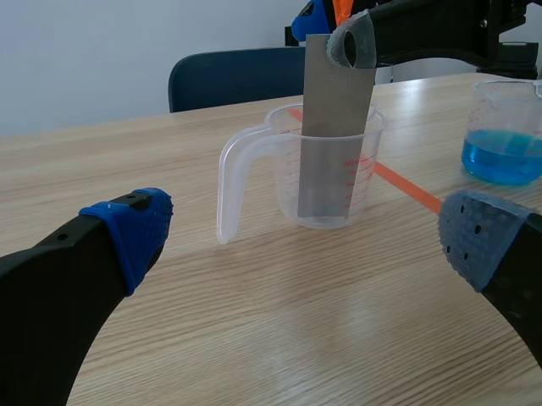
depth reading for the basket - not in the image
point 216,72 camera distance - 0.67 m
more distant: point 488,385 or point 47,213 - point 47,213
metal strip pixel - 335,128
